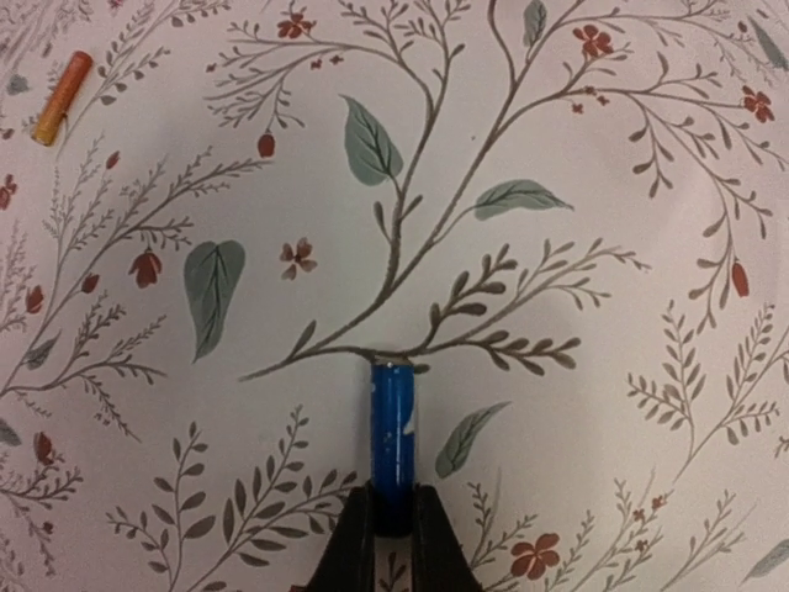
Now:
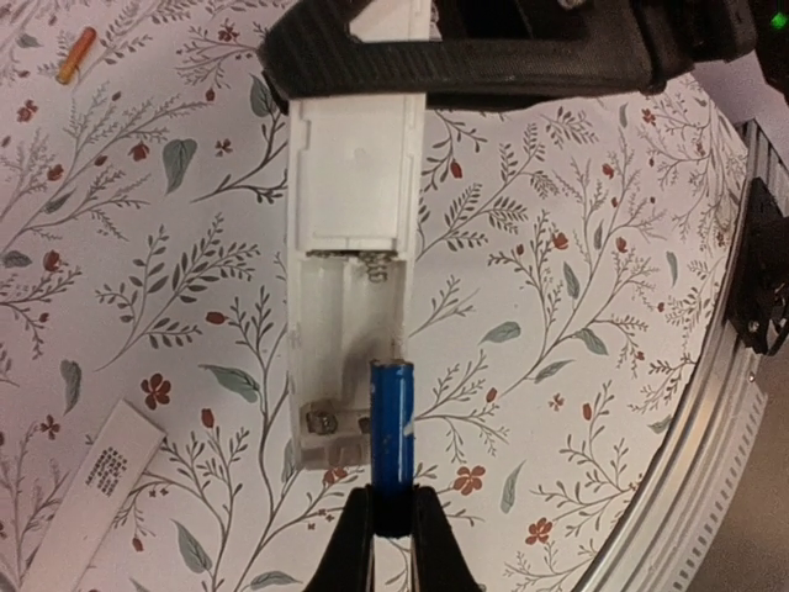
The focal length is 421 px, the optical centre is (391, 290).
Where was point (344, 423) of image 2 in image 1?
out of view
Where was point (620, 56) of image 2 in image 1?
moved
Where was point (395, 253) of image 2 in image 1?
moved
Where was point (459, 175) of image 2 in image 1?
[742, 294]
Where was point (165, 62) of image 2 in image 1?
[188, 89]
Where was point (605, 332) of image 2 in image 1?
out of view
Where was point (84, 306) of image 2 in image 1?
[95, 530]
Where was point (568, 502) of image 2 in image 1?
out of view
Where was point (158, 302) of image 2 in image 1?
[203, 554]
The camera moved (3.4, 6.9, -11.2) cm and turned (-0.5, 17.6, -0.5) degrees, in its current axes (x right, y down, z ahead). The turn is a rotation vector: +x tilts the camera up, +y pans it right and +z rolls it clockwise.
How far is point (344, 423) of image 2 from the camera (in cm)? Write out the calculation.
Match in image 1: out of view, so can't triangulate
Depth by eye ≈ 10.4 cm
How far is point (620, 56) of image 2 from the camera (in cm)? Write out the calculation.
Match in image 1: it moved, so can't triangulate
Depth by eye ≈ 7.2 cm
